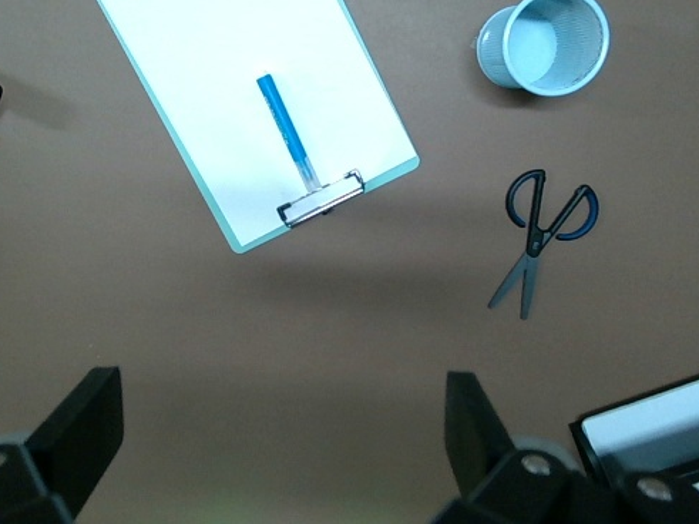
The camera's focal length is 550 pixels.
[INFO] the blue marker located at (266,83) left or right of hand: left
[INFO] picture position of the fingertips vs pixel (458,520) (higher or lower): higher
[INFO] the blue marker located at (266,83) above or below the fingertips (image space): above
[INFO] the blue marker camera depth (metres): 0.55
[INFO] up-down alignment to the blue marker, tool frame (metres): up 0.12
